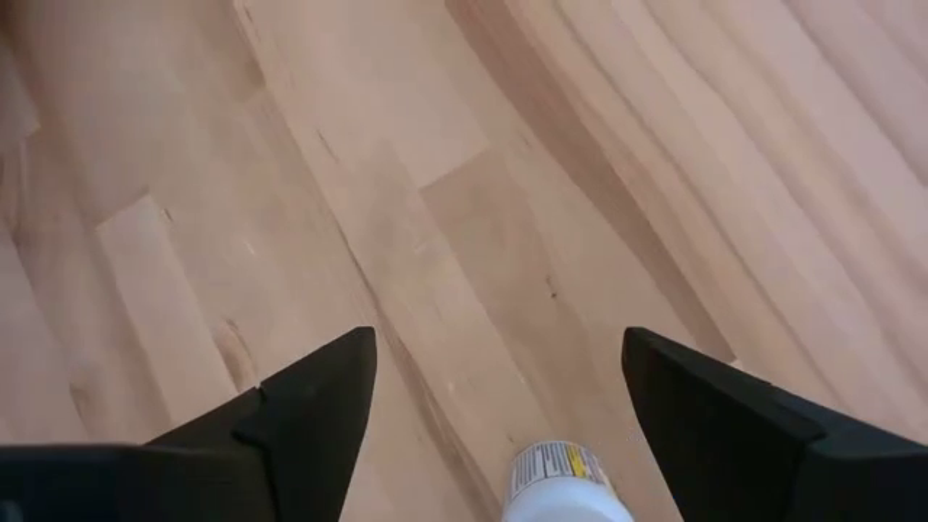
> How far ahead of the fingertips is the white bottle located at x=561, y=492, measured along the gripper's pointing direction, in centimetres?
2.9 centimetres.
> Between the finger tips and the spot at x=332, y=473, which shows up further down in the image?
The spot at x=332, y=473.
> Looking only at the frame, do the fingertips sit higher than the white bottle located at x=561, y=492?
Yes.
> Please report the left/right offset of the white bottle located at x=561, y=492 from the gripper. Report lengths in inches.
Right 1.0 inches.
